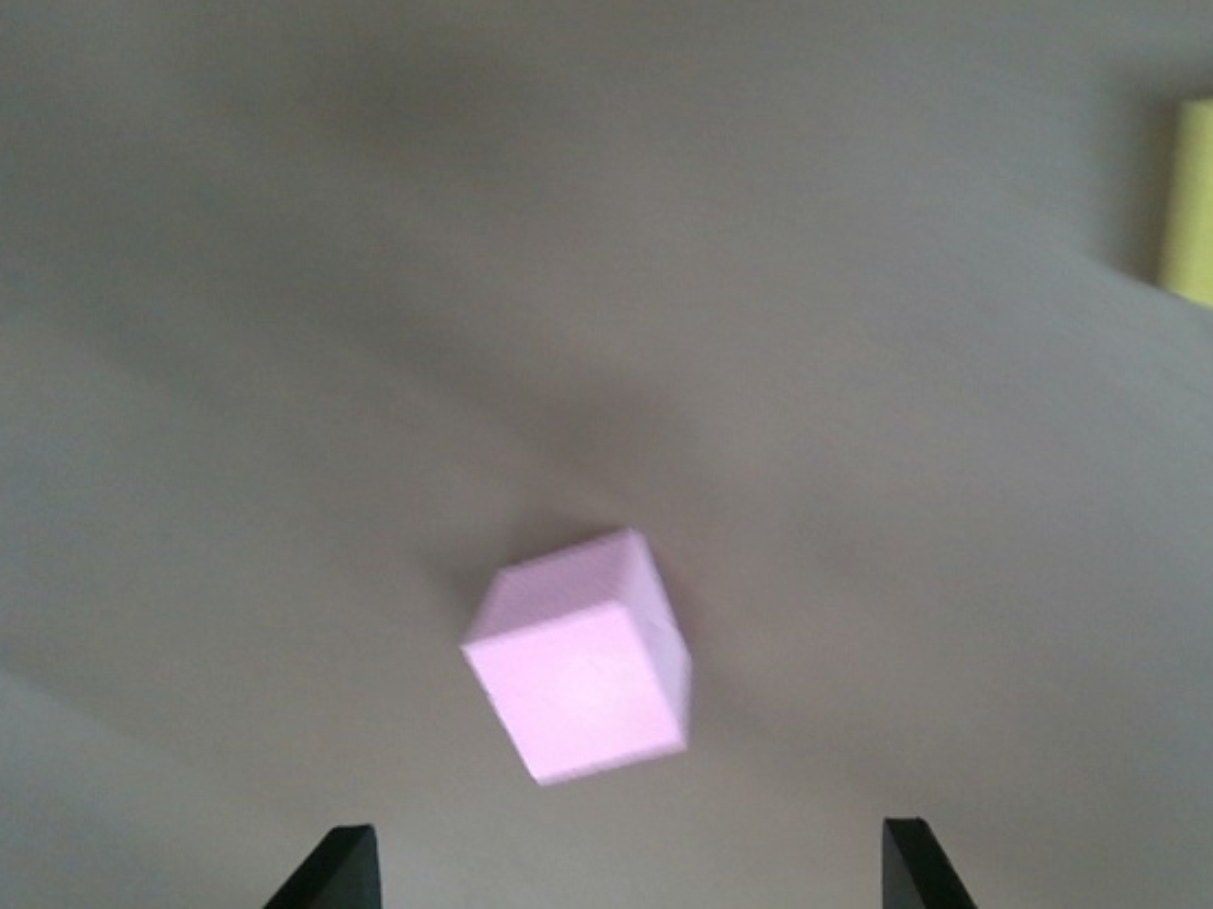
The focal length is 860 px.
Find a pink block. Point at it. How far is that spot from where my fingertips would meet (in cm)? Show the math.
Where the fingertips would meet: at (631, 835), depth ≈ 16.4 cm
Pink block: at (577, 661), depth ≈ 29.3 cm
Forward = object depth - fingertip depth = 29.3 - 16.4 = 12.9 cm
Right of the fingertips ≈ -2.7 cm
Down from the fingertips ≈ -1.3 cm
Total distance = √(forward² + right² + down²) = √(12.9² + (-2.7)² + (-1.3)²) = 13.2 cm
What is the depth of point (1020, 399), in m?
0.313
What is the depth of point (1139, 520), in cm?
32.9
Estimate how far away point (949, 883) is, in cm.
12.3
